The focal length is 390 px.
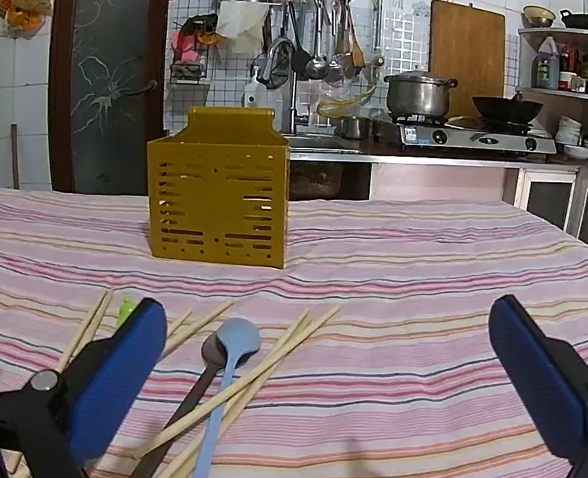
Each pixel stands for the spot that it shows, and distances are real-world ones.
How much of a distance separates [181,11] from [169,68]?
26.6 centimetres

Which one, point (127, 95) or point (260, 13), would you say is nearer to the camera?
point (260, 13)

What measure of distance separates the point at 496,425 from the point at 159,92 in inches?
69.46

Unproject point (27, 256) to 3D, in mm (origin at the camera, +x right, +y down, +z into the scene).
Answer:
(-313, 31, 382)

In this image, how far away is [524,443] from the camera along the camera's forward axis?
0.176m

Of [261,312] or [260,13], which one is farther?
[260,13]

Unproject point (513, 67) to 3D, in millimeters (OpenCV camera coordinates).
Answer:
(1138, -863, 1653)

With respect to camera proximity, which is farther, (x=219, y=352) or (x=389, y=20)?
(x=389, y=20)

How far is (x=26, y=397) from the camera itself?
6.2 cm

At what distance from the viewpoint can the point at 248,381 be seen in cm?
23.8

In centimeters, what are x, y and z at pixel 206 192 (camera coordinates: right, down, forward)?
(-9.2, -4.7, 40.1)

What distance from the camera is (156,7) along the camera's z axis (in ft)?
4.773

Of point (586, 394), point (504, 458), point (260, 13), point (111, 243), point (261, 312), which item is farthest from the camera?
point (260, 13)

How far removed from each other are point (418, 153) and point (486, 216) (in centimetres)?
70.8

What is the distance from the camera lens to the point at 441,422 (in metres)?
0.206

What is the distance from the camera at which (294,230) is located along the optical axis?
0.515 meters

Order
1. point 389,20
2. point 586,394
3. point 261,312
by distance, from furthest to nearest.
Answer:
1. point 389,20
2. point 261,312
3. point 586,394

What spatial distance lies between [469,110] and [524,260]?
5.041 ft

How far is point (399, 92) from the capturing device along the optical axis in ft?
4.383

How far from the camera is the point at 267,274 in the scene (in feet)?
1.295

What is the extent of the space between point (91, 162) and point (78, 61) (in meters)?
0.501

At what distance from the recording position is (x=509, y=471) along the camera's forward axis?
0.527ft

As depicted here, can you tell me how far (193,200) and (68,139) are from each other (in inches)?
65.32
